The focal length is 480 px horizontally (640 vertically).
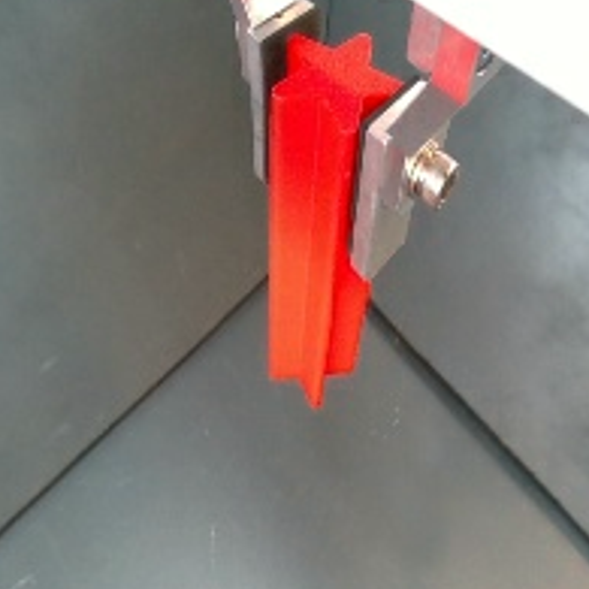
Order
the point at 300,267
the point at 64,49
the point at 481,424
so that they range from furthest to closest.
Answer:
the point at 481,424
the point at 64,49
the point at 300,267

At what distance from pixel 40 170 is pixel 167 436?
0.153 m

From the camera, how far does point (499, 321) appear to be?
32.5cm

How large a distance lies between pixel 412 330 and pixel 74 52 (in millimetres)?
269

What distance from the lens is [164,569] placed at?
0.964ft

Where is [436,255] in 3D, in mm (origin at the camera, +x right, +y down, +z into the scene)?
(104, -22, 346)

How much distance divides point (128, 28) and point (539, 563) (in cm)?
37.3

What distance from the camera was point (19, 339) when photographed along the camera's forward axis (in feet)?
0.948

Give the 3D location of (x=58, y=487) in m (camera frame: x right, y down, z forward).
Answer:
(-0.156, 0.096, 0.312)

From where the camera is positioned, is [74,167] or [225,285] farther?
[225,285]

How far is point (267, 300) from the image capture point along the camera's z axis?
0.379 m

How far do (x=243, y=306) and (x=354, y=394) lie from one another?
0.333 ft

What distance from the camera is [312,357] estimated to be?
0.167 meters

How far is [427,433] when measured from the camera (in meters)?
0.337

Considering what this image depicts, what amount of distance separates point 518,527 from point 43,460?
1.024 ft

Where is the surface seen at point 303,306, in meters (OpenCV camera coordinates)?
(0.003, 0.003, 0.160)

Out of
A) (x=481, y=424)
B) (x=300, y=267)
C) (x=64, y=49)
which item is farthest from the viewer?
(x=481, y=424)

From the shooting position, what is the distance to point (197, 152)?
0.340 m

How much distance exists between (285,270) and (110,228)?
0.653 ft

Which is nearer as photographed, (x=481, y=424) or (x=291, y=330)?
(x=291, y=330)

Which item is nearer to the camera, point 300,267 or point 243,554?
point 300,267

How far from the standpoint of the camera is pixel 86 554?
29.5 cm

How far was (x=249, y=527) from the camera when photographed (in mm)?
306
